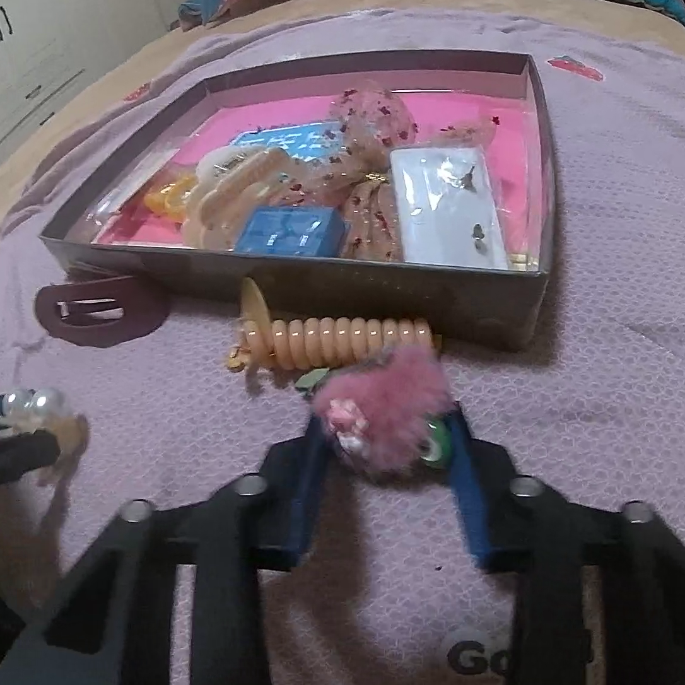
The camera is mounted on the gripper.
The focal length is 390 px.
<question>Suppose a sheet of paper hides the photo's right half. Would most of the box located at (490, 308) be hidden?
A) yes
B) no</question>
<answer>A) yes</answer>
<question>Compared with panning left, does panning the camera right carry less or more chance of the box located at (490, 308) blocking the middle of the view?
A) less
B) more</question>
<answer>B) more</answer>
